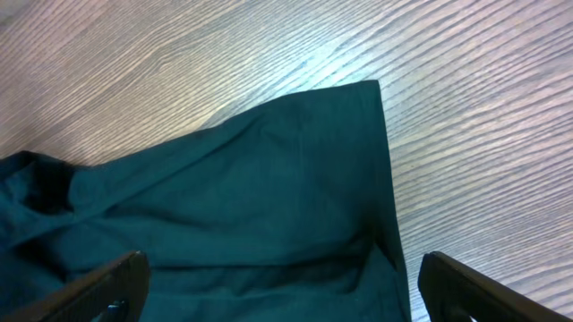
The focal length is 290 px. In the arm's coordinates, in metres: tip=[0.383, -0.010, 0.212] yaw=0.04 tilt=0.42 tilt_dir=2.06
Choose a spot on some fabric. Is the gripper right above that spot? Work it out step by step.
Fabric: at (252, 204)
Spot straight below the gripper: (323, 182)
Offset right in the image ≈ -0.079 m
Offset up in the image ≈ -0.028 m
Image right, in the arm's axes = (cos(yaw), sin(yaw)) = (cos(0.04), sin(0.04)) = (0.999, 0.040)
Image up, in the arm's axes = (-sin(yaw), cos(yaw)) = (-0.040, 0.999)
Move = offset right × image right + offset up × image up = -0.079 × (0.999, 0.040) + (-0.028) × (-0.040, 0.999) = (-0.078, -0.031) m
Target = tip + move = (0.383, -0.010) + (-0.078, -0.031) = (0.305, -0.041) m
Length of the move = √((-0.078)² + (-0.031)²) = 0.084 m
Lined up (within 0.02 m)? 0.084 ≥ 0.02, so no
